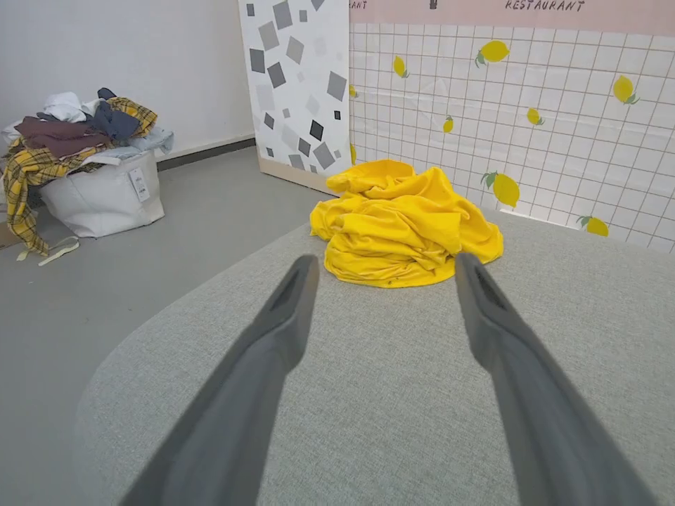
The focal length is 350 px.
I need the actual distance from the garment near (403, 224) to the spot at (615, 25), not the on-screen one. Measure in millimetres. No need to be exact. 762 millimeters
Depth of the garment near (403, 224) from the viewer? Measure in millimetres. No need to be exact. 333 millimeters
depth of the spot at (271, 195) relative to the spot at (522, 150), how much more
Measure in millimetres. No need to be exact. 576 millimeters
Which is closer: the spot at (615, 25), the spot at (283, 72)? the spot at (615, 25)
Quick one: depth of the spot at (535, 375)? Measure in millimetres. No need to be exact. 63 millimeters
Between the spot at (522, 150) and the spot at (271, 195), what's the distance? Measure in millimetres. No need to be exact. 961 millimeters
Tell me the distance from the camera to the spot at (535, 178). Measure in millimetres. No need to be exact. 879 millimeters
